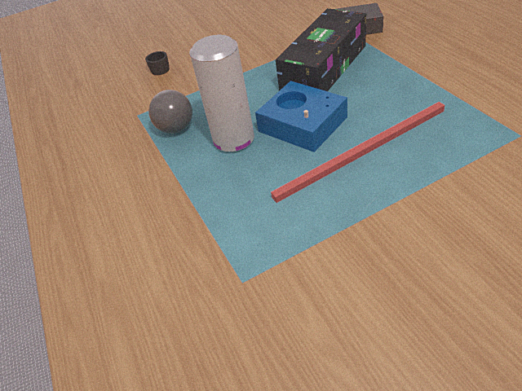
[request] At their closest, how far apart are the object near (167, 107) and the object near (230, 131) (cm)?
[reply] 3.5 centimeters.
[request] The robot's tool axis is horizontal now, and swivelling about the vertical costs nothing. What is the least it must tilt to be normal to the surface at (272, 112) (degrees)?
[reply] 89°.
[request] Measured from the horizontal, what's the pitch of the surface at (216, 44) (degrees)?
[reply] 0°.
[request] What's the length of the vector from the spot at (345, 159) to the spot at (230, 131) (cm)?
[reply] 13.9 centimeters.
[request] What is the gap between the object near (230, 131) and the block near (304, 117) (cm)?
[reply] 0.7 centimeters.
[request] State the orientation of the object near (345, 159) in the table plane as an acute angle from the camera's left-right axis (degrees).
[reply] 32°.
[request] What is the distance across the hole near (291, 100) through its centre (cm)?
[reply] 3.9 centimeters.
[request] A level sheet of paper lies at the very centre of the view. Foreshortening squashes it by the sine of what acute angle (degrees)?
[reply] 45°.
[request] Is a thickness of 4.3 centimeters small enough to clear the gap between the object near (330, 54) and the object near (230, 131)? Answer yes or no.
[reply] Yes.
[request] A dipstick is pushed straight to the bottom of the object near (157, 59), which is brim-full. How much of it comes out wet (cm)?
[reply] 1.9 centimeters.
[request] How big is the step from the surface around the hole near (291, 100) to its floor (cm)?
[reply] 1.3 centimeters.
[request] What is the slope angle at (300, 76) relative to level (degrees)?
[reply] 90°.
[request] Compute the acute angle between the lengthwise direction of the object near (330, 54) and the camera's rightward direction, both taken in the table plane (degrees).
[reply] 58°.
